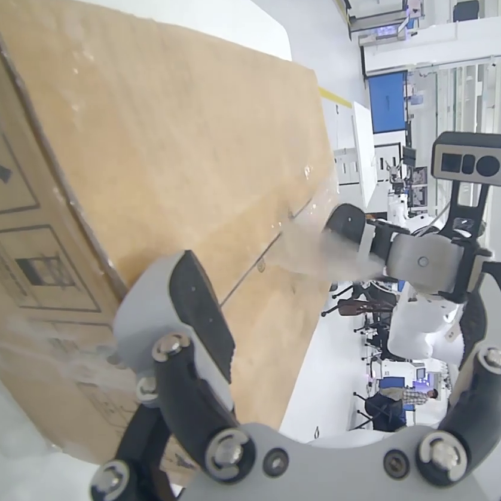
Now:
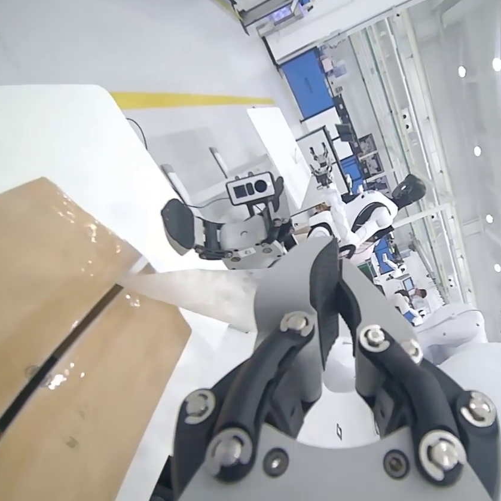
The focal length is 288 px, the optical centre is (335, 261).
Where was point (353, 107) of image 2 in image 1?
[417, 137]
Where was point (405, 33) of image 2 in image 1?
[494, 84]
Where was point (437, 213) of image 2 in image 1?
hidden
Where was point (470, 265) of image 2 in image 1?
hidden
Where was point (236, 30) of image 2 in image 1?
[342, 32]
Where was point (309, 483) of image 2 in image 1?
on the gripper
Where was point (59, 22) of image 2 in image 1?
out of view
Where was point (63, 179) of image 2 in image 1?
hidden
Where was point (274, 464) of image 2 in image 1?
on the gripper
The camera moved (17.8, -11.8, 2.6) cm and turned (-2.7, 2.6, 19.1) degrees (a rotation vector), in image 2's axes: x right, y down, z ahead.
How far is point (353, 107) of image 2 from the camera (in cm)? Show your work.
Same point in image 1: (417, 137)
Lens distortion: small
With the camera's turn undone = (417, 137) rotated by (2.7, -2.6, -19.1) degrees = (357, 104)
Shift in x = 357 - 353 = 4 px, too small to triangulate
Depth by eye ~ 632.9 cm
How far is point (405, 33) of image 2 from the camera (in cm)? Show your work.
Same point in image 1: (494, 84)
Lens distortion: too large to triangulate
Depth by eye ~ 536.5 cm
